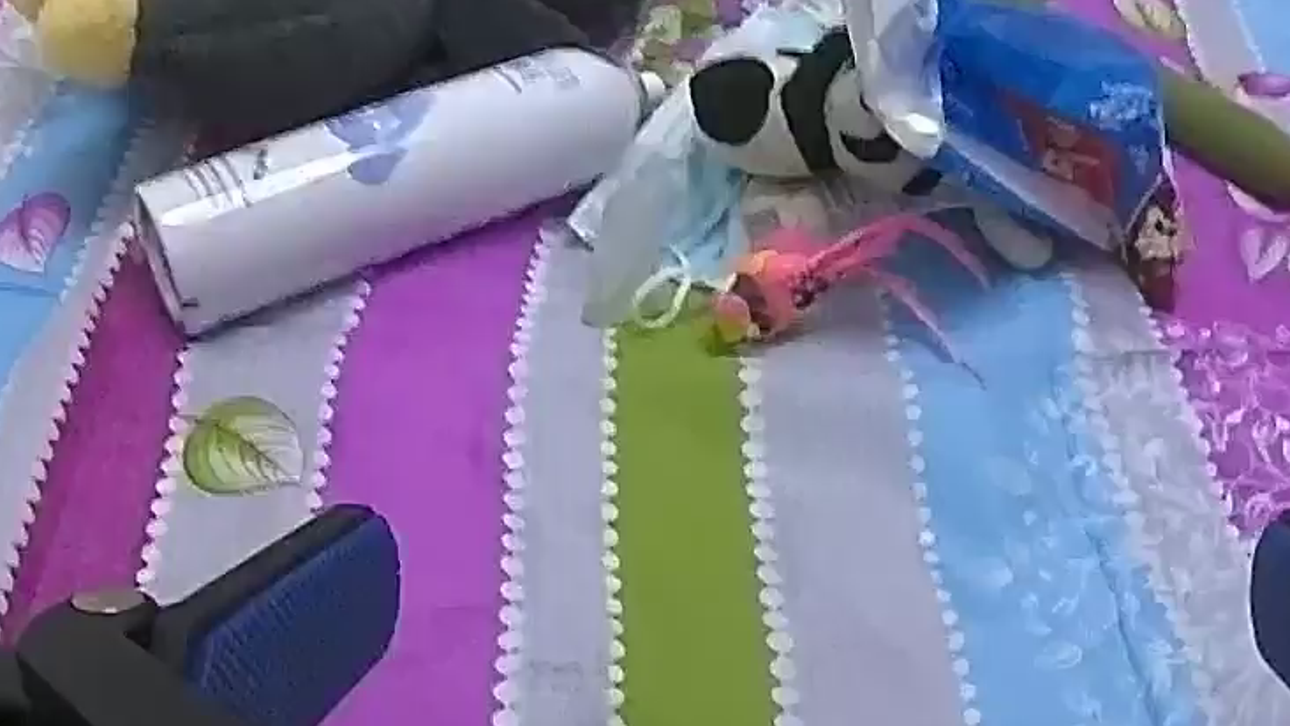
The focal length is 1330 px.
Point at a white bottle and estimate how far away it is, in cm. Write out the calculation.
Position in the image: (385, 189)
Opposite edges: (370, 108), (421, 249)
Apparent size = sqrt((421 - 370)**2 + (249 - 108)**2) = 150 px
True size ~ 5.7 cm
Depth = focal length * true size / apparent size = 1330 * 5.7 / 150 = 50.5 cm
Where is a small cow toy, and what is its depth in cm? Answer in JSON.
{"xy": [790, 110], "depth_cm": 52.1}
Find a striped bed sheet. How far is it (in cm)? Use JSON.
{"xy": [658, 520], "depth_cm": 41.5}
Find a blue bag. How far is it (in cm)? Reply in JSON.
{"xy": [1037, 124], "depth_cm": 50.6}
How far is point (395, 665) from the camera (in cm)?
35.5
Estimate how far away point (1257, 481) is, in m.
0.46
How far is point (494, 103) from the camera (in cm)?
51.0
